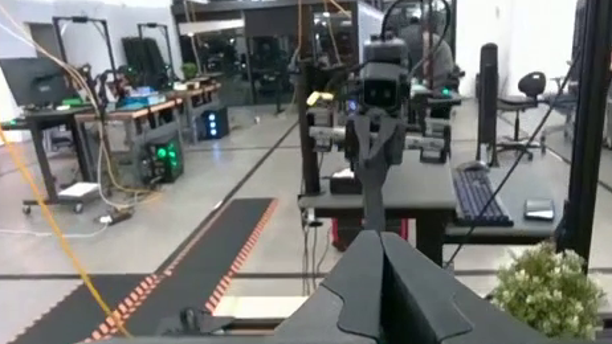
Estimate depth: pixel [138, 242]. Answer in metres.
Around 3.494 metres.
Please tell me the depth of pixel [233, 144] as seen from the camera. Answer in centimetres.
It's roughly 634.0 centimetres from the lens.
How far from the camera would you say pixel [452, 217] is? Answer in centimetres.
About 122.1 centimetres.
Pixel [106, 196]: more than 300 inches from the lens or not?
no
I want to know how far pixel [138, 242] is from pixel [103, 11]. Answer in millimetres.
I get 3666 millimetres.
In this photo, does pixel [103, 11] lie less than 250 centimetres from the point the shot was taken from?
no
